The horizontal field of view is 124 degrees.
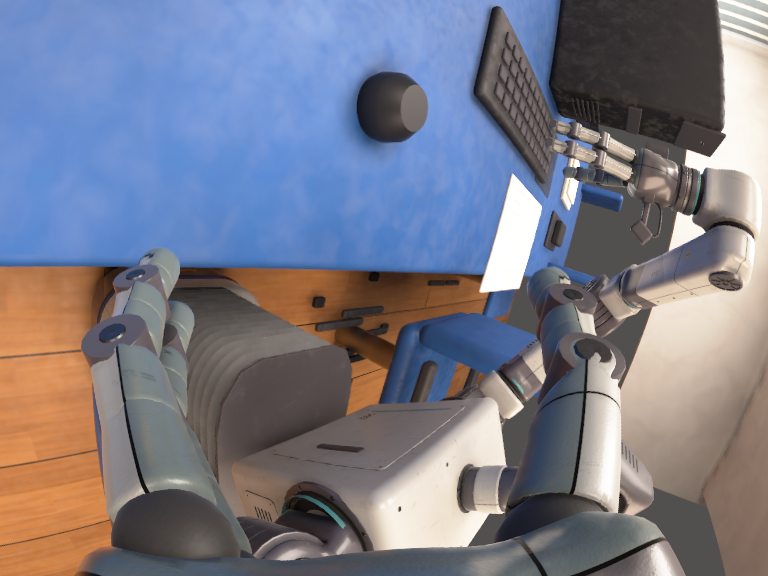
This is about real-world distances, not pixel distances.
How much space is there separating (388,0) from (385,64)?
3.67 inches

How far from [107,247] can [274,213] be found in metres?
0.17

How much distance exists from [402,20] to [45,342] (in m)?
1.13

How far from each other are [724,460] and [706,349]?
1393 millimetres

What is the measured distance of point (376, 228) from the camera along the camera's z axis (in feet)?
1.65

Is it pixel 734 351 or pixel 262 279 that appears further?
pixel 734 351

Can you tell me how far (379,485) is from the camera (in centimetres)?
30.6

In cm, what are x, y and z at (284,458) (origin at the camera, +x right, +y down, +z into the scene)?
(-13.3, 22.7, 42.5)

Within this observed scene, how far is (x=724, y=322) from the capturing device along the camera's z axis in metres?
2.61

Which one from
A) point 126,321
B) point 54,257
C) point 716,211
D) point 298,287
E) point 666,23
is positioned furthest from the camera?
point 298,287

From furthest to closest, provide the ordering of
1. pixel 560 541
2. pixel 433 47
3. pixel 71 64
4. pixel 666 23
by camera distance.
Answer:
pixel 666 23
pixel 433 47
pixel 71 64
pixel 560 541

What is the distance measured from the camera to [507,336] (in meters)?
1.32

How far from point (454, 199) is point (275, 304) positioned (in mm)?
928

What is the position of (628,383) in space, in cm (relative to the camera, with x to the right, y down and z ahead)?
(277.0, 108.2, 327.7)

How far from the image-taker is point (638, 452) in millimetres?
3138

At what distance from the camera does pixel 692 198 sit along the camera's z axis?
29.0 cm

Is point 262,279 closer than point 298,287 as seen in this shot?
Yes

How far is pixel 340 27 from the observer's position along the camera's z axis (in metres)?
0.32

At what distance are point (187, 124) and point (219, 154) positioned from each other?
0.141ft

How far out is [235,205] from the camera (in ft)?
1.03

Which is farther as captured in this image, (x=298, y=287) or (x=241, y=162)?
(x=298, y=287)

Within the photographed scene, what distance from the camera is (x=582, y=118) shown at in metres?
1.09

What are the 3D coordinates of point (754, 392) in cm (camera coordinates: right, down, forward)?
(417.4, 117.7, 231.3)
